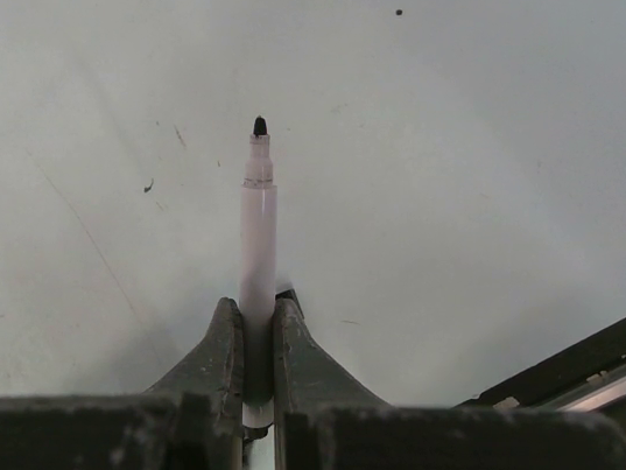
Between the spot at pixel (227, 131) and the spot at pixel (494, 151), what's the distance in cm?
18.4
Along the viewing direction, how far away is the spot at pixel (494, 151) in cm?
32.6
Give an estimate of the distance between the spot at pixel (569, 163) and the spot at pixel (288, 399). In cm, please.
29.2
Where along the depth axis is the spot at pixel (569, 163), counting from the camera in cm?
31.6
